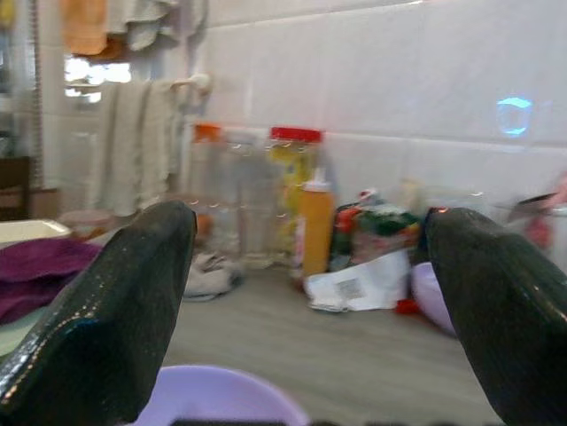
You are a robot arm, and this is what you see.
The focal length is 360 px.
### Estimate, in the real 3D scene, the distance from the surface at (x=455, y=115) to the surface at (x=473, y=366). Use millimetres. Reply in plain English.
A straight line from the surface at (x=455, y=115) to the surface at (x=473, y=366) would be 585 millimeters long.

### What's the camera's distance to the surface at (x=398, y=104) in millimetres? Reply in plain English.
From the viewpoint of this photo, the surface at (x=398, y=104) is 626 millimeters away.

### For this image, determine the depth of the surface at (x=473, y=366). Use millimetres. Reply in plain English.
The z-distance from the camera to the surface at (x=473, y=366) is 80 millimeters.

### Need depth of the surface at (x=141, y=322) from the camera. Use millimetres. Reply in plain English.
The camera depth at the surface at (x=141, y=322) is 66 millimeters.

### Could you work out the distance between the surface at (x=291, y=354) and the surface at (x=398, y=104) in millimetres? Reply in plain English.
The actual distance between the surface at (x=291, y=354) and the surface at (x=398, y=104) is close to 463 millimeters.

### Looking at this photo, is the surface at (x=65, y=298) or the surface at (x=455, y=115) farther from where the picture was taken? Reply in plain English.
Measured from the camera, the farther of the surface at (x=65, y=298) and the surface at (x=455, y=115) is the surface at (x=455, y=115).

